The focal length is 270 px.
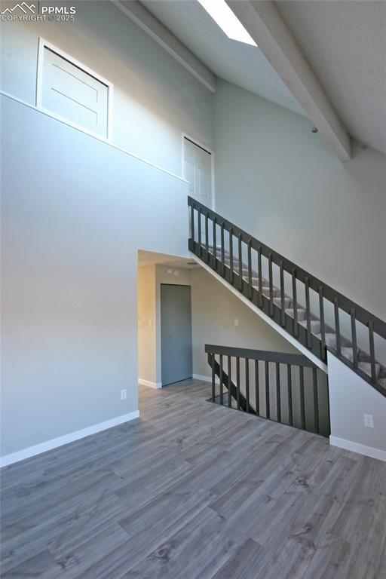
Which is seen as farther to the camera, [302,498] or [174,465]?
[174,465]

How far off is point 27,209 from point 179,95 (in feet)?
13.6

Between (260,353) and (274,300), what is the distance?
781 millimetres

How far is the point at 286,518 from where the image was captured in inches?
75.6

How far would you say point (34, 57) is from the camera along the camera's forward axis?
3.28m

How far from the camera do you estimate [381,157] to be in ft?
12.5

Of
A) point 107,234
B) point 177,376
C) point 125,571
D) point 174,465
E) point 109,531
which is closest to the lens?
point 125,571

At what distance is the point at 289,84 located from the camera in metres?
2.46

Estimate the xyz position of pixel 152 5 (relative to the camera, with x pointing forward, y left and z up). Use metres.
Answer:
(4.46, 0.67, 4.70)

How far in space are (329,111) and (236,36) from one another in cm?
183

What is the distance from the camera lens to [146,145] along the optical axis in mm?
4551

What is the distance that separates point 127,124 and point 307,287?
3.70m

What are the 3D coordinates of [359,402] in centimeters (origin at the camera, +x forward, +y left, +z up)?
(278, -173, -117)

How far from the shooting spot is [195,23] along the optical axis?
4.27m

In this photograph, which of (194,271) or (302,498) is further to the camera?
(194,271)

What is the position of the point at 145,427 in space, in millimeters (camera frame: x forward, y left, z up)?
(3410, 598, -1745)

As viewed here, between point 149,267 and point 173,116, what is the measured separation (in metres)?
2.90

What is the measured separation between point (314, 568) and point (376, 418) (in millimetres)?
1626

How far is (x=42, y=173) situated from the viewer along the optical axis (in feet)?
9.72

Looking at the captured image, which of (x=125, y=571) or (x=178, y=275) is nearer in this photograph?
(x=125, y=571)

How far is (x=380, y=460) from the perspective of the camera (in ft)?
8.57

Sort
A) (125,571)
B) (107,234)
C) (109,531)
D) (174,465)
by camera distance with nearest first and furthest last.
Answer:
(125,571), (109,531), (174,465), (107,234)

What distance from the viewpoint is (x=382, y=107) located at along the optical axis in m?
2.65
